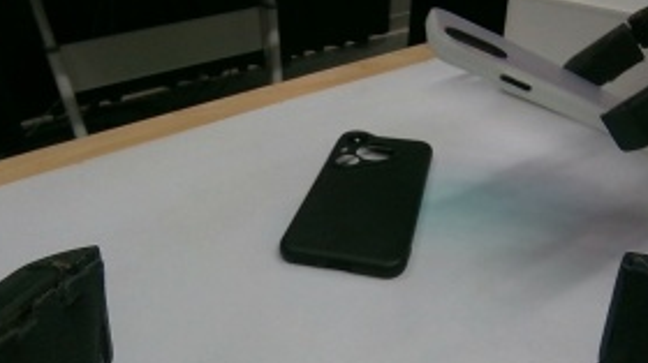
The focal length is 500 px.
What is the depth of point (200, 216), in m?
0.350
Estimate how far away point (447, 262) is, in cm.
30.0
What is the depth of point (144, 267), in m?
0.308
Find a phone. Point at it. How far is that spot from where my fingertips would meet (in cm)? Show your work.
Where the fingertips would meet: at (350, 283), depth ≈ 11.4 cm
Phone: at (352, 223), depth ≈ 31.8 cm
Forward = object depth − fingertip depth = 31.8 − 11.4 = 20.4 cm
Right of the fingertips ≈ 1.9 cm
Down from the fingertips ≈ -2.5 cm
Straight-line distance = √(forward² + right² + down²) = √(20.4² + 1.9² + (-2.5)²) = 20.6 cm
